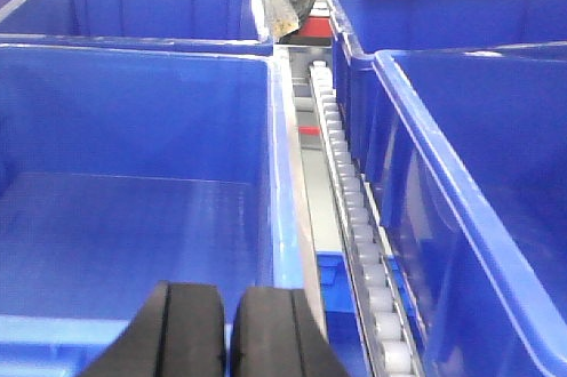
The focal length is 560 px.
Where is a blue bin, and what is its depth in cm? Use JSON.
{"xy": [129, 7], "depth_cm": 104.2}
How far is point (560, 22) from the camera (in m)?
0.935
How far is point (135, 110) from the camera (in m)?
0.641
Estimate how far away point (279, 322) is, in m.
0.107
